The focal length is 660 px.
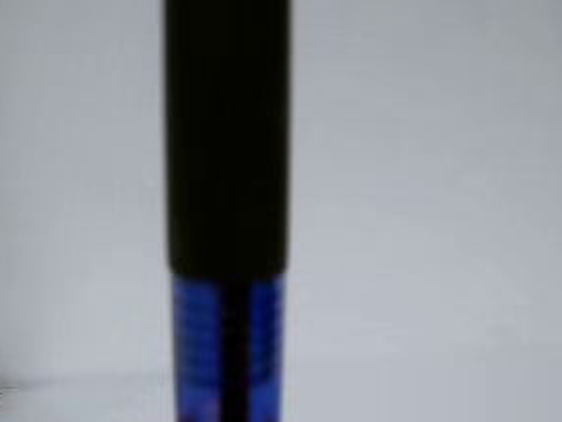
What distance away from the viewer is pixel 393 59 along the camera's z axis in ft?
1.39

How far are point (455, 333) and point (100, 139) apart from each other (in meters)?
0.27

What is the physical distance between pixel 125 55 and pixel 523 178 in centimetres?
27.2

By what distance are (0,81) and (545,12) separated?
0.33 m

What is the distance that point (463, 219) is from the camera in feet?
1.50

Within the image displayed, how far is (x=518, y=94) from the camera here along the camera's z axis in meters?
0.45

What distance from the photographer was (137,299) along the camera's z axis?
41.6 cm

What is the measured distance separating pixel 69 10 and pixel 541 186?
1.056ft

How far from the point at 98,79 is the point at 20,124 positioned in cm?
5.1

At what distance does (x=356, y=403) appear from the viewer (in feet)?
1.34

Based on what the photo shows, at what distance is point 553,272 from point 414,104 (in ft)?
0.54

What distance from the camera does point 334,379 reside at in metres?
0.43

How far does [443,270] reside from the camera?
1.516ft

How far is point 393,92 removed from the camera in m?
0.43

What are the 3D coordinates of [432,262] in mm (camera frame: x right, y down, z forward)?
(104, 36, 459)

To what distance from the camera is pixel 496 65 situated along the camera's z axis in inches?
17.38

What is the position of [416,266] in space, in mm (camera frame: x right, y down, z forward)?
(93, 39, 458)

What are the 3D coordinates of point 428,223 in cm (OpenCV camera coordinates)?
(9.9, 0.9, 45.3)
